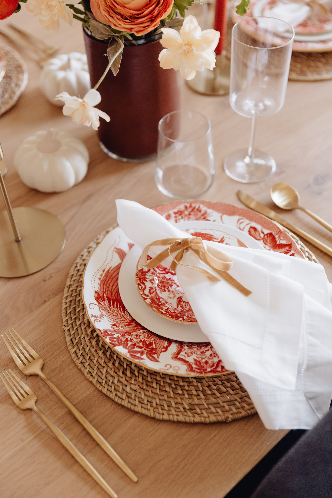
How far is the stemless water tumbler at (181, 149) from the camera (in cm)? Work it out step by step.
Endpoints: (185, 111), (185, 199)
True size ≈ 18.4 cm
Size in the image = 199 − 111 = 88 px
Focal length ≈ 410 px
Depth = focal length × true size / size in the image = 410 × 18.4 / 88 = 85.7 cm
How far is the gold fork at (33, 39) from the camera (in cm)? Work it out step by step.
Endpoints: (7, 26), (57, 51)
True size ≈ 16.4 cm
Size in the image = √((57 − 7)² + (51 − 26)²) = 56 px
Depth = focal length × true size / size in the image = 410 × 16.4 / 56 = 120.1 cm
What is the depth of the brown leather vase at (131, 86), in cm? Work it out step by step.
Endpoints: (83, 27), (153, 158)
True size ≈ 29.0 cm
Size in the image = √((153 − 83)² + (158 − 27)²) = 149 px
Depth = focal length × true size / size in the image = 410 × 29.0 / 149 = 79.8 cm
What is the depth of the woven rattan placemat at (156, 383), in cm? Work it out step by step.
Endpoints: (90, 242), (240, 419)
True size ≈ 32.5 cm
Size in the image = √((240 − 90)² + (419 − 242)²) = 232 px
Depth = focal length × true size / size in the image = 410 × 32.5 / 232 = 57.4 cm
